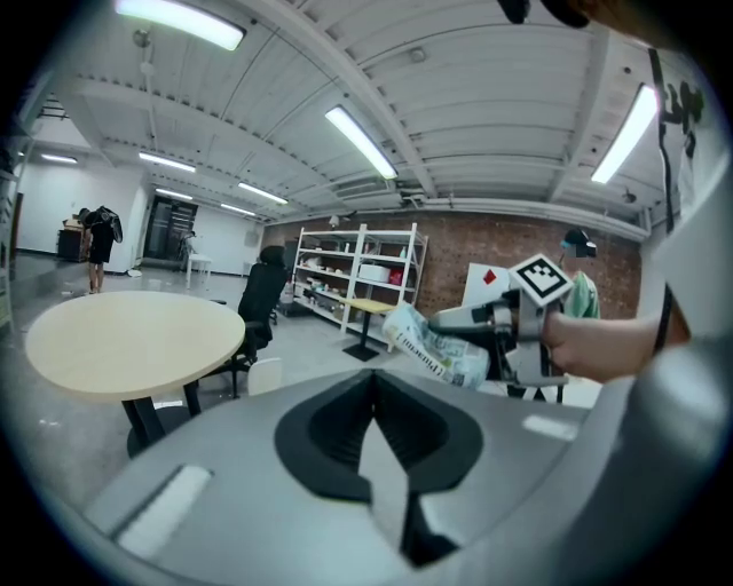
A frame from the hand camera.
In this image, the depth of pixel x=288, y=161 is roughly 2.24 m.
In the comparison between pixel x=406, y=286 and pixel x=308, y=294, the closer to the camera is pixel x=406, y=286.
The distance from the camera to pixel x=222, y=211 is 4.29 m.
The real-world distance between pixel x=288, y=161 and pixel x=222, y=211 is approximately 3.99 m.
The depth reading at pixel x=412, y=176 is 2.44 m.
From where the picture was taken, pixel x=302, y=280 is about 4.29 m away.
